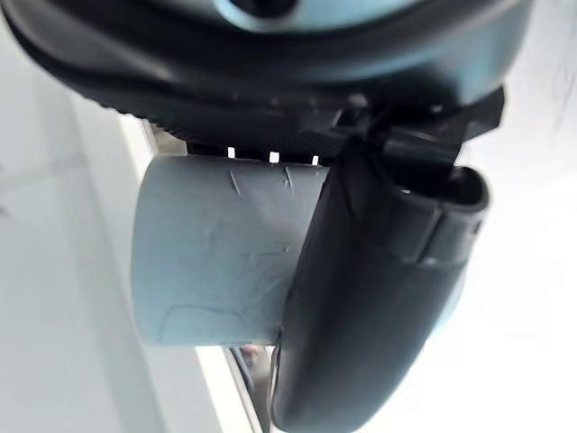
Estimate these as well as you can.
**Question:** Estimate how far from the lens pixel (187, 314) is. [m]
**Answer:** 0.077m or so.

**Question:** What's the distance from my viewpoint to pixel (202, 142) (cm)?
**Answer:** It's about 8.2cm away.

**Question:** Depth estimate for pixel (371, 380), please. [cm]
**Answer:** Its depth is about 6.5cm.

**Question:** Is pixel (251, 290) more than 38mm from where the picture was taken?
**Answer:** Yes.

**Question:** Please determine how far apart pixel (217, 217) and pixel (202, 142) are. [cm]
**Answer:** About 2.3cm.

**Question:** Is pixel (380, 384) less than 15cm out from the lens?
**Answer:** Yes.

